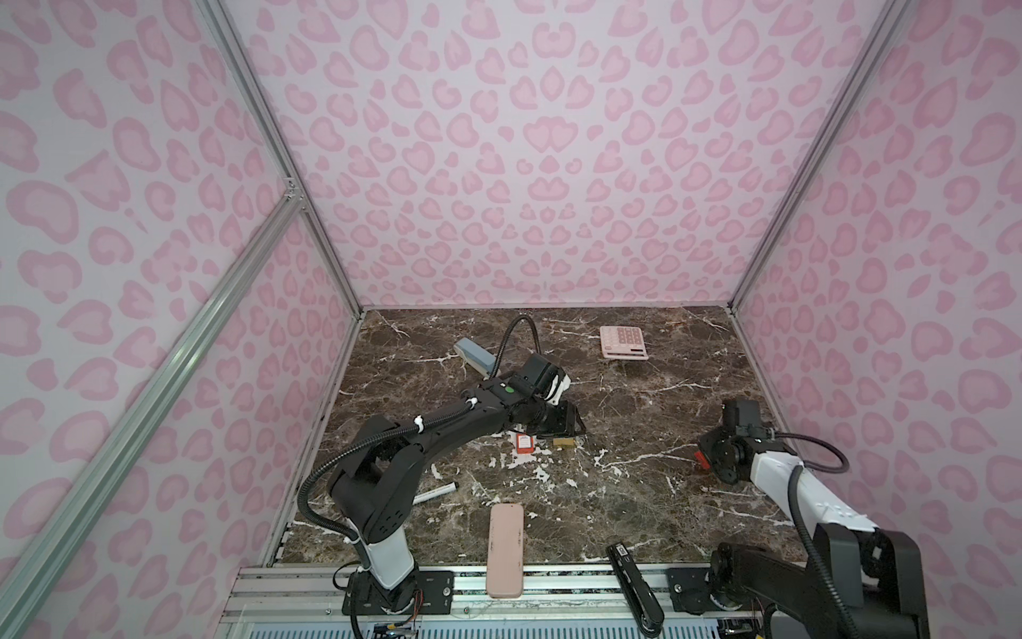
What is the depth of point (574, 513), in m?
0.84
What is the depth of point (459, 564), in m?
0.79
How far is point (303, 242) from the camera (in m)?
1.00
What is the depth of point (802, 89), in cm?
81.7
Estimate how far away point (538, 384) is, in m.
0.71
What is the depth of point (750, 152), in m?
0.91
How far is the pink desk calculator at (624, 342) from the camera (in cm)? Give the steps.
Physical span ≈ 12.6 cm
Opposite edges: (601, 341), (646, 344)
Apparent span = √((646 − 601)² + (344 − 341)²) = 45 px
Focal length ≈ 400 px
Distance = focal length × physical span / apparent span = 400 × 12.6 / 45 = 112.0 cm
